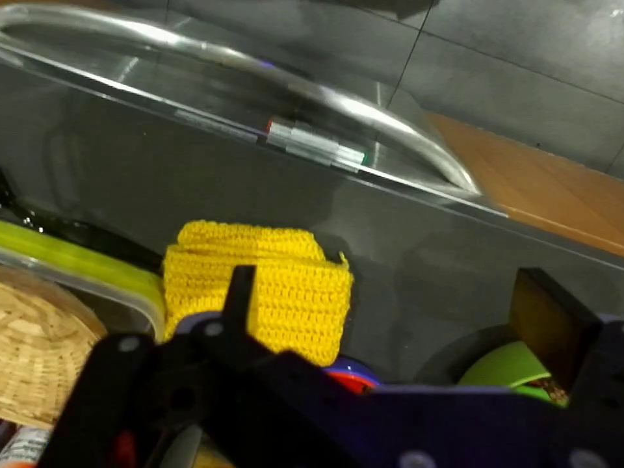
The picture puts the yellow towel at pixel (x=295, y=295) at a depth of 42.8 cm.
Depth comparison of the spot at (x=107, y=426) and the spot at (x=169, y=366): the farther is the spot at (x=169, y=366).
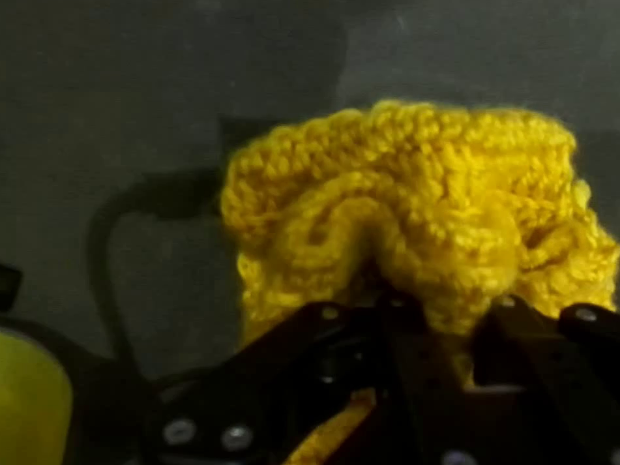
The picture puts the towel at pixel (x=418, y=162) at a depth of 12.8 cm.
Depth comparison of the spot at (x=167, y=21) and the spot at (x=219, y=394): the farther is the spot at (x=167, y=21).
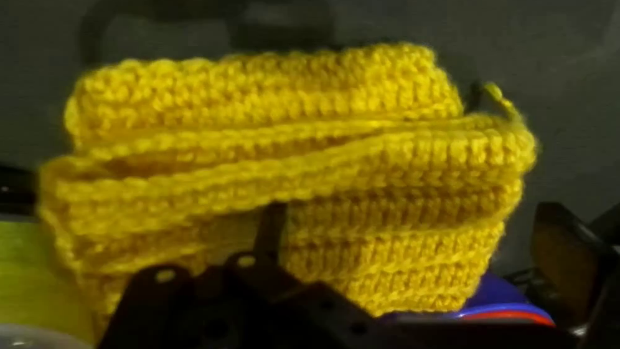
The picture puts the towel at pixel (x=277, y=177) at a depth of 14.0 cm.
